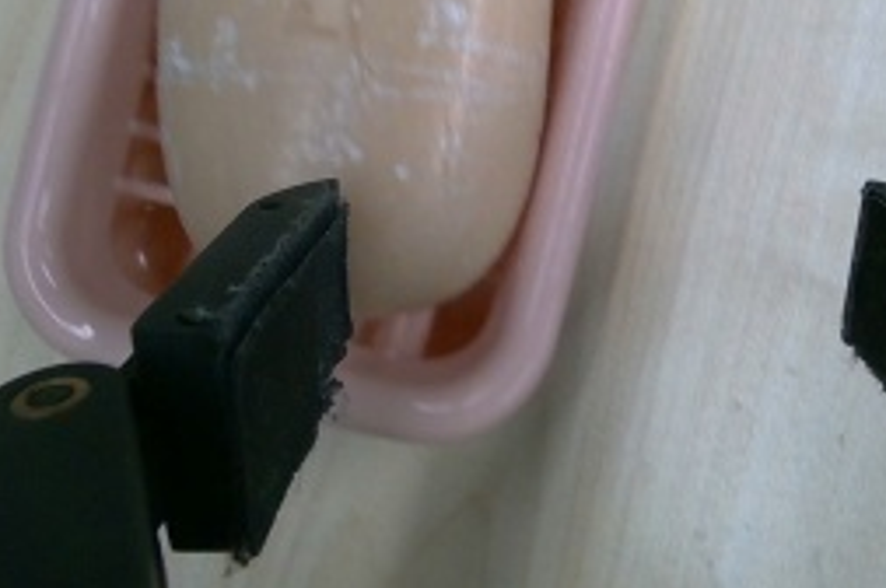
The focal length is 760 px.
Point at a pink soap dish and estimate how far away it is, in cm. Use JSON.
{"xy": [443, 369], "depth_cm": 11.6}
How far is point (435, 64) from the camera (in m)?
0.104
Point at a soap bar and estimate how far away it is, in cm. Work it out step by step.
Location: (355, 33)
Edge pixels: (159, 40), (548, 40)
Size in the image = 548 - 159 = 389 px
Actual size ≈ 5.5 cm
Depth = focal length * actual size / size in the image = 760 * 5.5 / 389 = 10.7 cm
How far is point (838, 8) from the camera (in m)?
0.151
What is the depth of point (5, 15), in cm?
14.6
